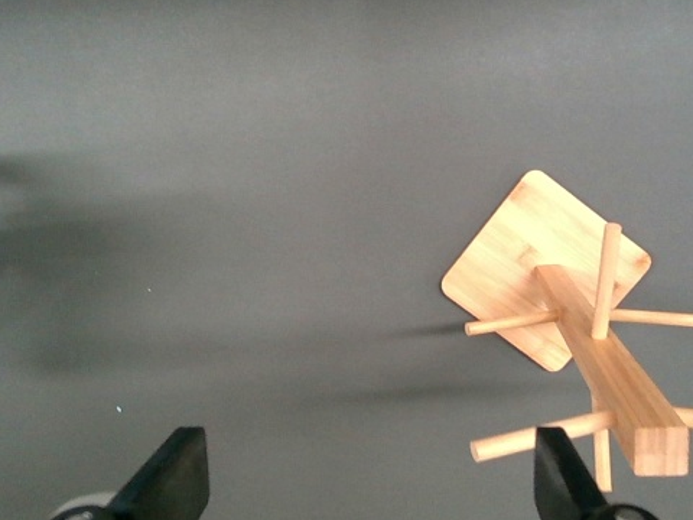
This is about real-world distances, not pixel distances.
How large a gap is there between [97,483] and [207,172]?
41.4 centimetres

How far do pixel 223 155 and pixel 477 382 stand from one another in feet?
1.210

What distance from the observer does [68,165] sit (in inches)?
25.19

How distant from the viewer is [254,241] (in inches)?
24.40

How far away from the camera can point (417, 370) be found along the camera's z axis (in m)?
0.617

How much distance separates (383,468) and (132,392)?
0.309 m

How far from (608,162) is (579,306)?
0.195m

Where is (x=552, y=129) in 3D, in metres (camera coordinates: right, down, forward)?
(0.206, -0.131, 0.542)

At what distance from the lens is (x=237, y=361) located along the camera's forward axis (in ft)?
2.140

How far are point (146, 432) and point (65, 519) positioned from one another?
2.066 ft

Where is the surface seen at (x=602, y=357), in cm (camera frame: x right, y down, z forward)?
(15.7, 6.0, 33.0)

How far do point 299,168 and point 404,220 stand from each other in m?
0.124

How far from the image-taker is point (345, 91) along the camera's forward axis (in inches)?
22.47

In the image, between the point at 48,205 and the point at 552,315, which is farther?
the point at 48,205

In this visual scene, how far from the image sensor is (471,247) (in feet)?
1.865

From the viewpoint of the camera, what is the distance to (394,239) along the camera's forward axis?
59.2 cm

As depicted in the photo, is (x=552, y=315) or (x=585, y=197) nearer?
(x=552, y=315)

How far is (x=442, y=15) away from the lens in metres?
0.539

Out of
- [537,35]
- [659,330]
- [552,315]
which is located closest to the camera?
[552,315]

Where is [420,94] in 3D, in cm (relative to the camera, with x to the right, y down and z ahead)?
(7.6, -16.7, 55.8)

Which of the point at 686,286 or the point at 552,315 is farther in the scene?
the point at 686,286

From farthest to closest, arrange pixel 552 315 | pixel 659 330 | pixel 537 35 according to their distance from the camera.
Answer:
pixel 659 330 → pixel 537 35 → pixel 552 315

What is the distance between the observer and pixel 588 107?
1.743 ft
